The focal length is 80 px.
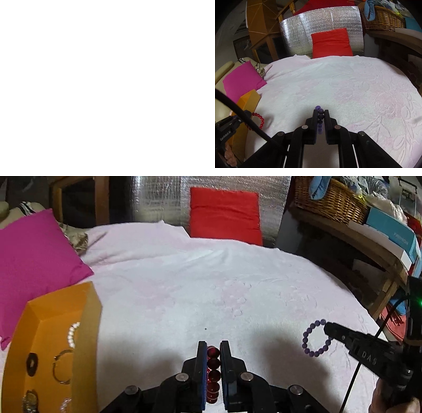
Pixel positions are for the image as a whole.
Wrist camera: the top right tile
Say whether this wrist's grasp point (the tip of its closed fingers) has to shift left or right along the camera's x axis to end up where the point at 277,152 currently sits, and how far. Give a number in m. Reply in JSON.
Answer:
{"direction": "left", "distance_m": 0.037}

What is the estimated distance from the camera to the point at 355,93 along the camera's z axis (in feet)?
0.831

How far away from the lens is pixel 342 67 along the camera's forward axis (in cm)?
42.5

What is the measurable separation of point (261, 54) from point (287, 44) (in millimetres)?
409

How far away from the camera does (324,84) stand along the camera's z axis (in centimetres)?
32.5

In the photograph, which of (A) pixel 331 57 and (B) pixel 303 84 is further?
(A) pixel 331 57

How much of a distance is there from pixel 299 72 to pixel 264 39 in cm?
76.9

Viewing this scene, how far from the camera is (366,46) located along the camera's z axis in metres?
0.744

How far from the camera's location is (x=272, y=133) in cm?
19.2

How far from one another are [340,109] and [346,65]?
318 millimetres

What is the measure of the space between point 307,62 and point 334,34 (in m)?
0.477

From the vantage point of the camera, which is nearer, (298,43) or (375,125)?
(375,125)

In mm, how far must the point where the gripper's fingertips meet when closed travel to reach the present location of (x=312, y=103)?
131

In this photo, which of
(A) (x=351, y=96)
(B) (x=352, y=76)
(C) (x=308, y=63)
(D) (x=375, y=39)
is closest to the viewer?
(A) (x=351, y=96)

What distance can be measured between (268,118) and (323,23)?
1.002 metres

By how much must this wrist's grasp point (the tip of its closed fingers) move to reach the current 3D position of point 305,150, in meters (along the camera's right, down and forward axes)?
(-0.034, 0.101, 0.016)

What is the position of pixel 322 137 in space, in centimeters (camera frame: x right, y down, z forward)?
(0.5, 11.0, 16.6)

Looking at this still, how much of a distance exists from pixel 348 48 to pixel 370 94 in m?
0.619

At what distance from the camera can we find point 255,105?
0.302 meters

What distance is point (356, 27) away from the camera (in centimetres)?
60.6

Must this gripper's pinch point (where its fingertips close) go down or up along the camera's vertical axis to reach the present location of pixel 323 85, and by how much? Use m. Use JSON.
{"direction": "up", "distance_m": 0.059}

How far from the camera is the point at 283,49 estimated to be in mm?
922

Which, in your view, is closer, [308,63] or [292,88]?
[292,88]

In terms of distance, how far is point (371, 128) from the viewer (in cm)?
15.0

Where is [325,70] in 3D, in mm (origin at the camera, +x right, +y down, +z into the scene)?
(32, -115, 433)

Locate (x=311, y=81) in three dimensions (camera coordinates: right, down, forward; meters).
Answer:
(-0.038, -0.046, 0.369)

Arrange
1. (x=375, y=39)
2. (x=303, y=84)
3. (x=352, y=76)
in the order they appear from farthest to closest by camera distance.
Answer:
(x=375, y=39) → (x=303, y=84) → (x=352, y=76)
